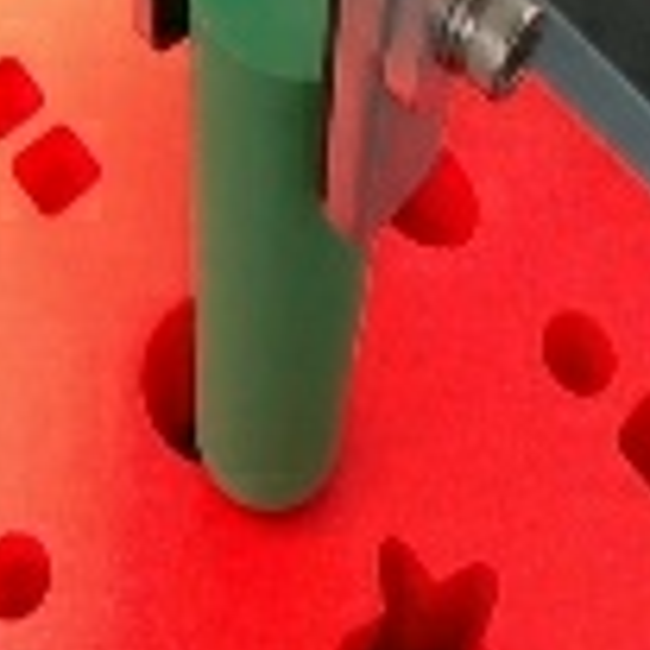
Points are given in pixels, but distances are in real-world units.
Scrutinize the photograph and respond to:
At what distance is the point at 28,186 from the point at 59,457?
6.7 cm

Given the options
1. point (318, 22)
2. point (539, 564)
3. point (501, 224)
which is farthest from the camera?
point (501, 224)

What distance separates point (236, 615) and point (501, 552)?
0.059 m

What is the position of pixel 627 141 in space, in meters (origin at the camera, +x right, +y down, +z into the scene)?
(0.102, -0.047, 0.343)

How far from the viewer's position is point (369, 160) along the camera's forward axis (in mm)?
128

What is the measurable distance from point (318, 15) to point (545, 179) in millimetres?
143

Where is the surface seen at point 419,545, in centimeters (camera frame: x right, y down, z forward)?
(2.0, 3.6, 22.1)

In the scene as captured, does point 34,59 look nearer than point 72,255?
No

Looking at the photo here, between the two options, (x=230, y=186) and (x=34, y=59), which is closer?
(x=230, y=186)

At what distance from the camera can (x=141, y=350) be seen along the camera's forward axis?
0.762 ft

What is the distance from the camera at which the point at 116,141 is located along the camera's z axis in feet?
0.842

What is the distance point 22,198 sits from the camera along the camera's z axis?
246 millimetres

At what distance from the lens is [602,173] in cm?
27.2

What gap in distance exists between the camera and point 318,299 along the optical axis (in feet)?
0.546

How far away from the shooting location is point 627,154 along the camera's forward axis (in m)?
0.341

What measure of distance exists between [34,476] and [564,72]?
222mm

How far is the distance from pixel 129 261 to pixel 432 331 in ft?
0.248

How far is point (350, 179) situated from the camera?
0.130 m

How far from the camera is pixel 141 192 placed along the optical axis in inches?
9.88

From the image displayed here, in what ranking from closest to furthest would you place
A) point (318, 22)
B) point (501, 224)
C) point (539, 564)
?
point (318, 22) → point (539, 564) → point (501, 224)

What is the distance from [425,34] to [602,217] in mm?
166

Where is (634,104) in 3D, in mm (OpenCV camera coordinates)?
(107, -58, 351)
